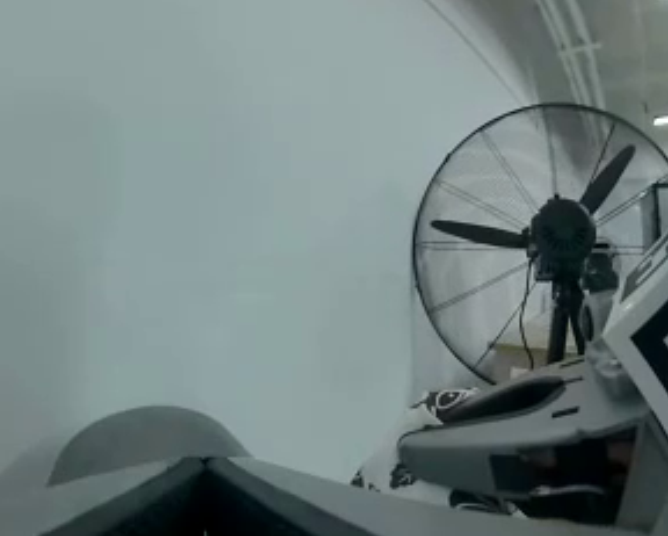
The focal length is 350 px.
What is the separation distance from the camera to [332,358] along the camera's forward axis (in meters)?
0.82

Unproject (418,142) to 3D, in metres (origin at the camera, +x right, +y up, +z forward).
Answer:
(0.288, 0.405, 1.181)

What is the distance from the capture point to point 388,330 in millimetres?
1003

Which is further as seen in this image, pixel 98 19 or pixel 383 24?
pixel 383 24

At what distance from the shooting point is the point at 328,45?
86.3 centimetres

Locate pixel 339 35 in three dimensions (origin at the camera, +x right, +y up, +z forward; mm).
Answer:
(52, 631, 906)

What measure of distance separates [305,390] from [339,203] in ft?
1.44

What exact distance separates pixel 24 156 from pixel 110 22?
0.941 ft

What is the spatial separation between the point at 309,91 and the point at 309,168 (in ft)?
0.63

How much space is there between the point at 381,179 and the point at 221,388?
0.69 meters

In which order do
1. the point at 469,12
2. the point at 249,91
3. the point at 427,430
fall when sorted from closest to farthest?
the point at 427,430 → the point at 249,91 → the point at 469,12

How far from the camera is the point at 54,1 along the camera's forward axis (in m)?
0.36

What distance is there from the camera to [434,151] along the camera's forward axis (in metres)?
1.27

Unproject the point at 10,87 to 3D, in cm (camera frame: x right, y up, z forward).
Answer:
(-42.6, 27.7, 32.3)

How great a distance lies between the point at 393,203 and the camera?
1.03 m

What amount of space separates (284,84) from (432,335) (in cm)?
89.5

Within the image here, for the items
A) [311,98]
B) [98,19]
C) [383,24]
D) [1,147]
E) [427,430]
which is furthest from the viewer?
[383,24]

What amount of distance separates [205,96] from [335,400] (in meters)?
0.72

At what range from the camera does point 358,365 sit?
898mm

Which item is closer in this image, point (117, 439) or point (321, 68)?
point (117, 439)

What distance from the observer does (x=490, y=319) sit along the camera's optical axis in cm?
100.2

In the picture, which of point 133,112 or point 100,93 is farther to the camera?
point 133,112

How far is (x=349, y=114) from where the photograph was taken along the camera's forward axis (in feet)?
2.96
